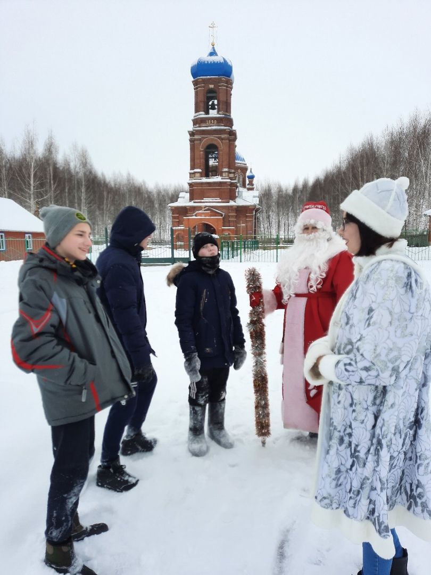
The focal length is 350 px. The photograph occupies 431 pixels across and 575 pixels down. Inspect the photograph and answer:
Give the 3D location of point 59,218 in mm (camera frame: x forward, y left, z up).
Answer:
(1738, 767, 338)

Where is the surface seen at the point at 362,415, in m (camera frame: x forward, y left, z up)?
(1.43, -0.59, -0.51)

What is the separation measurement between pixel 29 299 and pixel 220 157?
3058cm

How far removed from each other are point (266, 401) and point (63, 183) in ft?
136

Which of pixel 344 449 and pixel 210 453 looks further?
pixel 210 453

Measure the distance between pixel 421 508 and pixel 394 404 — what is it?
510 mm

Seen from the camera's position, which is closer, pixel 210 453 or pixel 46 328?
pixel 46 328

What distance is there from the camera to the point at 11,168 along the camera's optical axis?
36.4 meters

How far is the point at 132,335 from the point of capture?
232cm

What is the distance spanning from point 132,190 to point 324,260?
6018 cm

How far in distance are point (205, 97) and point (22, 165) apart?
1975 cm

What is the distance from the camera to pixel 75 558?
1806 mm

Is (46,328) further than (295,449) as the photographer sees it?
No

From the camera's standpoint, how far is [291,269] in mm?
2838

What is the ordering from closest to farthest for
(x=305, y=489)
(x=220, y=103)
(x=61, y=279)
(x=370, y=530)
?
(x=370, y=530) < (x=61, y=279) < (x=305, y=489) < (x=220, y=103)

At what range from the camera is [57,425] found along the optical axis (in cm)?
168

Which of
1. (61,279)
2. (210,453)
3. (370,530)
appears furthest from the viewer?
(210,453)

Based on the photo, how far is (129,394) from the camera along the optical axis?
201 cm

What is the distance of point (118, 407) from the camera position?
245 centimetres

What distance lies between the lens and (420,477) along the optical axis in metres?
1.47

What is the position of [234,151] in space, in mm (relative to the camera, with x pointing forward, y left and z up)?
(30688, -1637, 11781)

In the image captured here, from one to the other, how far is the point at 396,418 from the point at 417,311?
0.43 meters

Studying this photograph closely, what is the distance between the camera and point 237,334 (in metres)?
3.05
